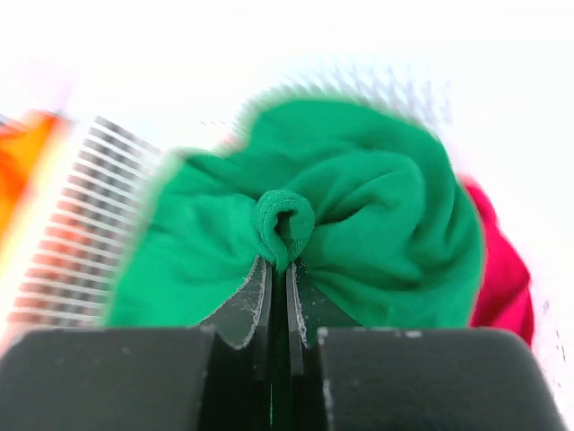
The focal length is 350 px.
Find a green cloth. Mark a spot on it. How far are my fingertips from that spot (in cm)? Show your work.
Where the fingertips would meet: at (280, 265), depth ≈ 14.9 cm
Green cloth: at (339, 186), depth ≈ 19.5 cm
Ahead = object depth − fingertip depth = 19.5 − 14.9 = 4.6 cm
Right of the fingertips ≈ 3.2 cm
Down from the fingertips ≈ -3.7 cm
Distance = √(ahead² + right² + down²) = √(4.6² + 3.2² + (-3.7)²) = 6.7 cm
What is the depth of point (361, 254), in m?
0.17
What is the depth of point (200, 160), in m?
0.26
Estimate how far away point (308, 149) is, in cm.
22.6
